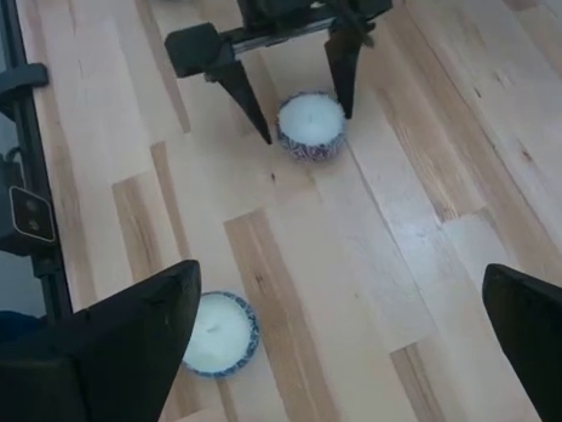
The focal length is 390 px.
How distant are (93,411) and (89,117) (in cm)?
39.2

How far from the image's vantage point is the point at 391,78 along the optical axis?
0.384 metres

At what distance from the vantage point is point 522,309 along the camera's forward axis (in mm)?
87

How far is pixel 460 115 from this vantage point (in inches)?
14.31

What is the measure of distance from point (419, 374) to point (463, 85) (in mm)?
271

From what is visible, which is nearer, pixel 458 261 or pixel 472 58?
pixel 458 261

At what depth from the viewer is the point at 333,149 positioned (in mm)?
345

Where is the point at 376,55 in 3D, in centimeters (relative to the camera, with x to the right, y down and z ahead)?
(9.7, -15.9, 39.4)

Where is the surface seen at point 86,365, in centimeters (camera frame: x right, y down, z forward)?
(-3.0, 2.4, 6.2)

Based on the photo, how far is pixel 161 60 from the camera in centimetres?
41.5

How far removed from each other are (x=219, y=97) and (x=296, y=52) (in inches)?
3.61

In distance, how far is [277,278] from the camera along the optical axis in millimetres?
331

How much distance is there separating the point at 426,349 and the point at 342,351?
2.63 inches

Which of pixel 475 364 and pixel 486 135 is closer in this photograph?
pixel 475 364

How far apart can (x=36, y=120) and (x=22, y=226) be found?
0.461 feet

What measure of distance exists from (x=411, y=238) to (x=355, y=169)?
0.080 meters

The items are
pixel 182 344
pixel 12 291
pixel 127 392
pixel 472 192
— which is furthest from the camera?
pixel 12 291

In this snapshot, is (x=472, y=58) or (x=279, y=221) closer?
(x=279, y=221)

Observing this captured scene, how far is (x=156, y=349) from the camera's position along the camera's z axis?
8.4 cm

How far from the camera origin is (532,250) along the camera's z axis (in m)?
0.317

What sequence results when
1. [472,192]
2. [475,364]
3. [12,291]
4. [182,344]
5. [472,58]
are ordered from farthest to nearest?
[12,291]
[472,58]
[472,192]
[475,364]
[182,344]

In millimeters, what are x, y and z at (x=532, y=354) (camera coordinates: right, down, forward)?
(56, 32, 84)

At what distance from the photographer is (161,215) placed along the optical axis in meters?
0.359
